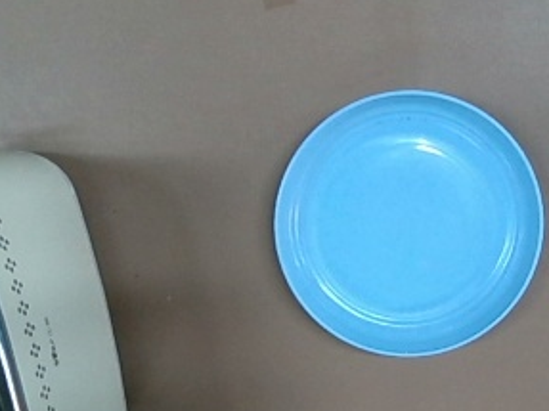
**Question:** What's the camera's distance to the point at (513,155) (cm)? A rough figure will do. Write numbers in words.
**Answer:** fifty-four centimetres

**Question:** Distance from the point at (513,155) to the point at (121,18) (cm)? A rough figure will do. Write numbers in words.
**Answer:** thirty-one centimetres

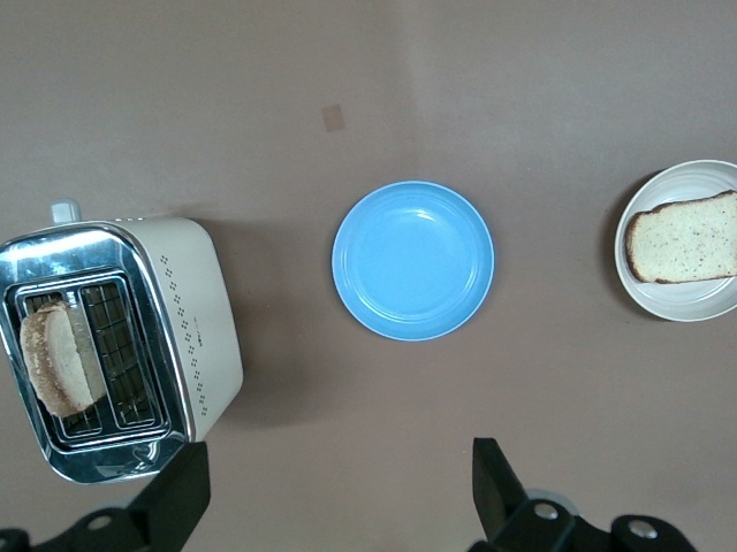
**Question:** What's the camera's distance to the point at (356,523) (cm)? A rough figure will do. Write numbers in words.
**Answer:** sixty-four centimetres

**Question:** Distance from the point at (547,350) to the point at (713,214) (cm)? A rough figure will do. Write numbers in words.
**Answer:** twenty-six centimetres

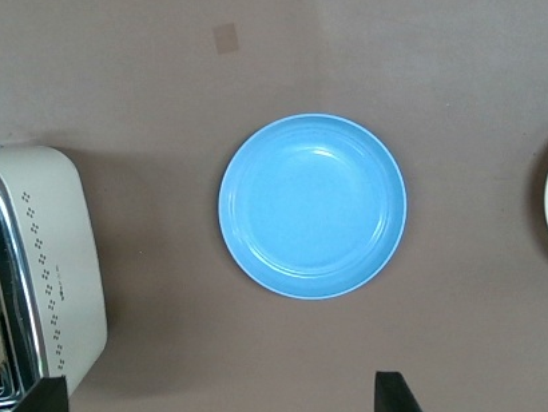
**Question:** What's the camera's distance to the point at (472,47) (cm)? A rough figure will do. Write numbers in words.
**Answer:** fifty-six centimetres

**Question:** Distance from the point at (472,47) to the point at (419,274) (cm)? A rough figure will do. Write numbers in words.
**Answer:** twenty-six centimetres

